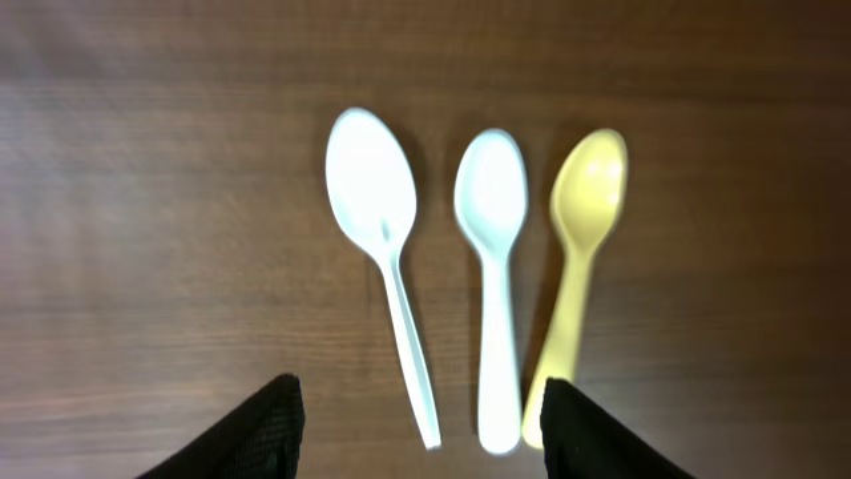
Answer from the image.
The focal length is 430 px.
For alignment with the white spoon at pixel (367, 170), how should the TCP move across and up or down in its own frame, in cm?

Left: 2.4 centimetres, up: 2.1 centimetres

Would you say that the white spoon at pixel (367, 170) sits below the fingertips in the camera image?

No

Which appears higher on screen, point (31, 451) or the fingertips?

The fingertips

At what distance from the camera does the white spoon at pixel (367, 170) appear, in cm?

~18.4 centimetres

